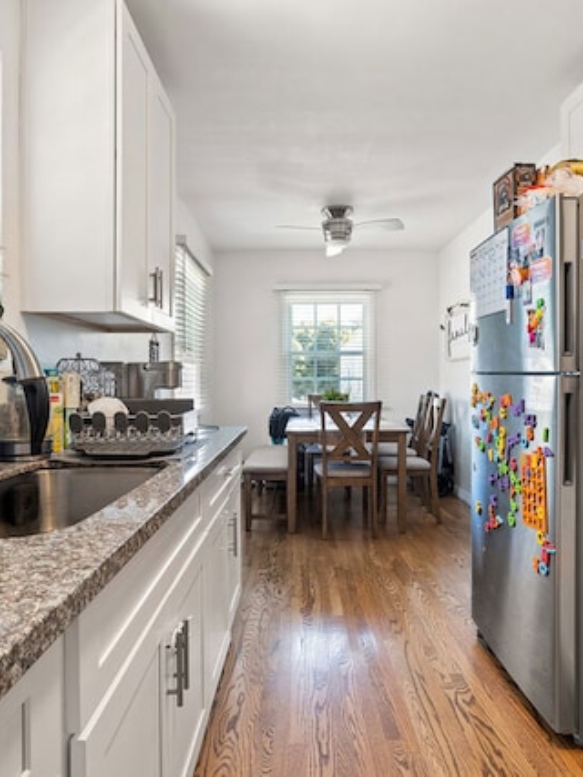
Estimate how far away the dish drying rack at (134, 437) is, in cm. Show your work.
Edge pixels: (70, 436), (185, 434)
Physical span ≈ 32.8 cm
Apparent span = √((185 − 70)² + (436 − 434)²) = 115 px
Focal length ≈ 600 px
Depth = focal length × physical span / apparent span = 600 × 32.8 / 115 = 171.1 cm
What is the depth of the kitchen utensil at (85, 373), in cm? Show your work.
Edge pixels: (68, 356), (107, 396)
Physical span ≈ 21.1 cm
Apparent span = √((107 − 68)² + (396 − 356)²) = 56 px
Depth = focal length × physical span / apparent span = 600 × 21.1 / 56 = 226.1 cm
